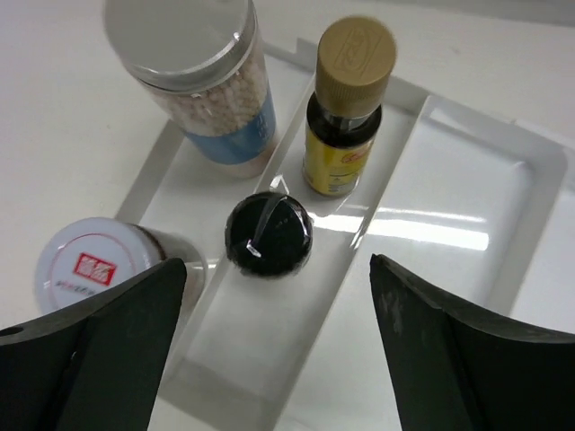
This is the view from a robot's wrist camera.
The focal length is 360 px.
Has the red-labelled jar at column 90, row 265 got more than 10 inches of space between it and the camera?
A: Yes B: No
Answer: B
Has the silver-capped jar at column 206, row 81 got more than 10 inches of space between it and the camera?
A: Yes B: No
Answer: B
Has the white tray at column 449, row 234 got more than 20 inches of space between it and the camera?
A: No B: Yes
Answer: A
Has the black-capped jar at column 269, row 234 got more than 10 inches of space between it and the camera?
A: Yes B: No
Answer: B
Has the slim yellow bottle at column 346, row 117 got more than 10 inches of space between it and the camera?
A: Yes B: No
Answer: B
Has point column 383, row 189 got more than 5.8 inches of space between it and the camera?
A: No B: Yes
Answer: B
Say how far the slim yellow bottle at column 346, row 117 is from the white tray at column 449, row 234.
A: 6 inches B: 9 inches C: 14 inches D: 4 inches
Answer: A
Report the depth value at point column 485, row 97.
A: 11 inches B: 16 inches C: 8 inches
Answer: A
